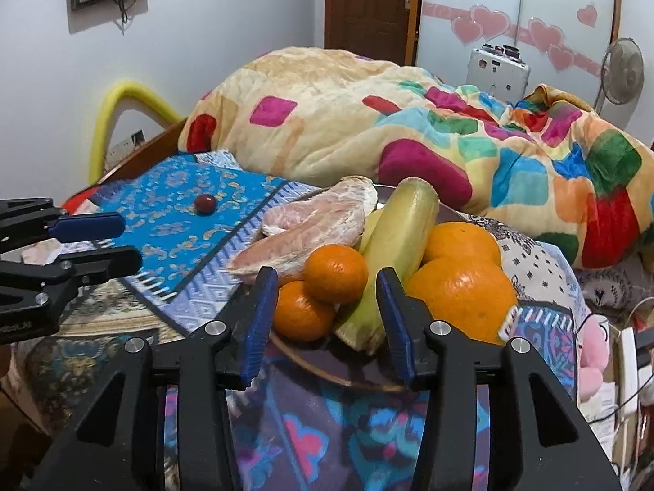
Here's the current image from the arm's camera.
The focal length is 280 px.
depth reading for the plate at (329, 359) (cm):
14.1
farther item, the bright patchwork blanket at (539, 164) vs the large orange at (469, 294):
bright patchwork blanket
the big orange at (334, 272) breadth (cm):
3.3
